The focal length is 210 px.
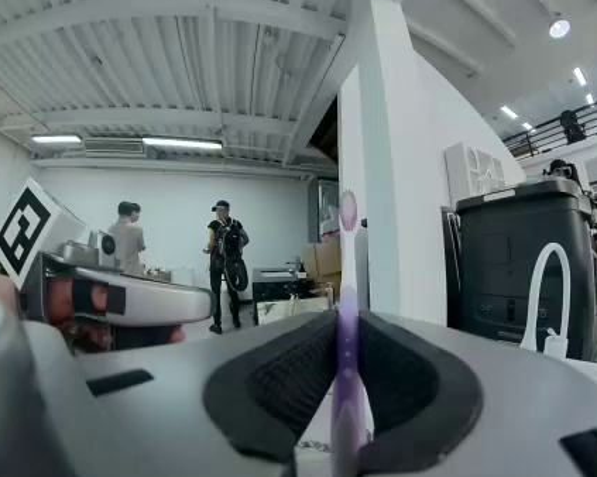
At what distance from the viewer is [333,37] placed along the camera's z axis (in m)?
1.221

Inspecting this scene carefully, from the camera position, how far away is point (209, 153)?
13.306 ft

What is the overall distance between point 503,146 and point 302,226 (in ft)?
13.078

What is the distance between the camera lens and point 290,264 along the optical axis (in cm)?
236.3

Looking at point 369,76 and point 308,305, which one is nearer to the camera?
point 369,76

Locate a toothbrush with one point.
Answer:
[346,264]

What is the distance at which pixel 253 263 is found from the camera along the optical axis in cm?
409.2

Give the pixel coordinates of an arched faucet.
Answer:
(545, 294)

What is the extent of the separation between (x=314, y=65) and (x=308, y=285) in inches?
83.99

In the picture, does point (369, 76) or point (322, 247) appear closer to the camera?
point (369, 76)

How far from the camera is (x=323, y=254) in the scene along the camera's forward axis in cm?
179.4

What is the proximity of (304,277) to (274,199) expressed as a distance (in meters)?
2.596

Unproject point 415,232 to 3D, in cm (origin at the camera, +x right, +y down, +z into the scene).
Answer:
(41.8, -1.4, 69.3)

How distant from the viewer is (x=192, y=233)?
4.001 m

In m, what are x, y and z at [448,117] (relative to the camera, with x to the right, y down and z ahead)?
(1.830, -1.494, 1.963)

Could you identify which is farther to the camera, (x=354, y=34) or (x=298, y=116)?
(x=298, y=116)

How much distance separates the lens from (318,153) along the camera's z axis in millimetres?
3372

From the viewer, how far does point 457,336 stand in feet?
0.219

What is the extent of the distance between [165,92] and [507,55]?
7.407m
